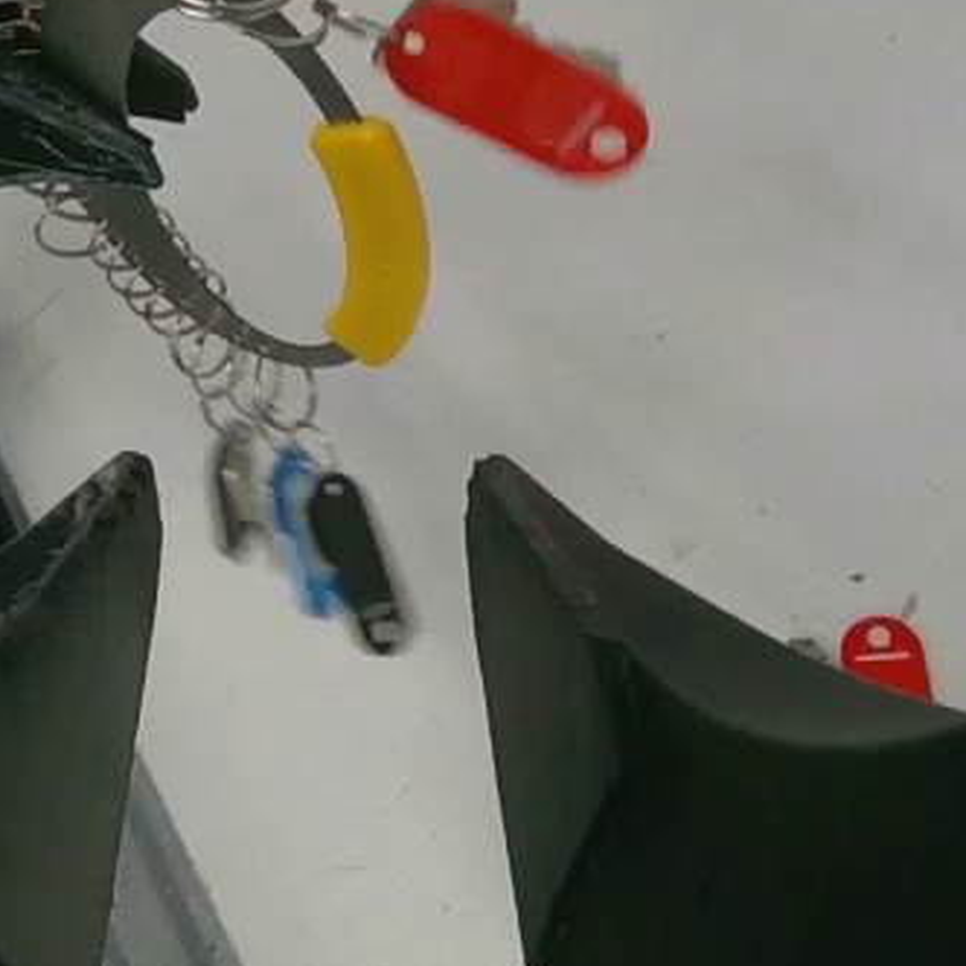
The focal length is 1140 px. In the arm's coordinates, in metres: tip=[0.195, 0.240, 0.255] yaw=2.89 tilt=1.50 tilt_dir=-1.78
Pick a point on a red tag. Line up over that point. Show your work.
Red tag: at (880, 653)
Where the gripper would land: (741, 820)
Gap right in the image ~ 0.048 m
Gap up in the image ~ 0.040 m
Image right, in the arm's axes = (cos(yaw), sin(yaw)) = (cos(2.89), sin(2.89)) = (-0.969, 0.249)
Image up, in the arm's axes = (-sin(yaw), cos(yaw)) = (-0.249, -0.969)
Move = gap right * image right + gap up * image up = 0.048 * (-0.969, 0.249) + 0.040 * (-0.249, -0.969) = (-0.056, -0.027) m
New position = tip + move = (0.195, 0.240) + (-0.056, -0.027) = (0.139, 0.213) m
Length of the move = sqrt((-0.056)**2 + (-0.027)**2) = 0.062 m
Lined up before moving (within 0.02 m)? 0.062 >= 0.02, so no
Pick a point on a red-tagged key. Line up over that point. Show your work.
Red-tagged key: at (466, 65)
Where the gripper would land: (741, 820)
Gap right in the image ~ 0.026 m (measured in the arm's xy plane; from this camera angle, the point appears left of the landing spot)
Gap up in the image ~ 0.066 m
Image right, in the arm's axes = (cos(yaw), sin(yaw)) = (cos(2.89), sin(2.89)) = (-0.969, 0.249)
Image up, in the arm's axes = (-sin(yaw), cos(yaw)) = (-0.249, -0.969)
Move = gap right * image right + gap up * image up = 0.026 * (-0.969, 0.249) + 0.066 * (-0.249, -0.969) = (-0.042, -0.057) m
New position = tip + move = (0.195, 0.240) + (-0.042, -0.057) = (0.153, 0.183) m
Length of the move = sqrt((-0.042)**2 + (-0.057)**2) = 0.071 m
Lined up before moving (within 0.02 m)? 0.071 >= 0.02, so no
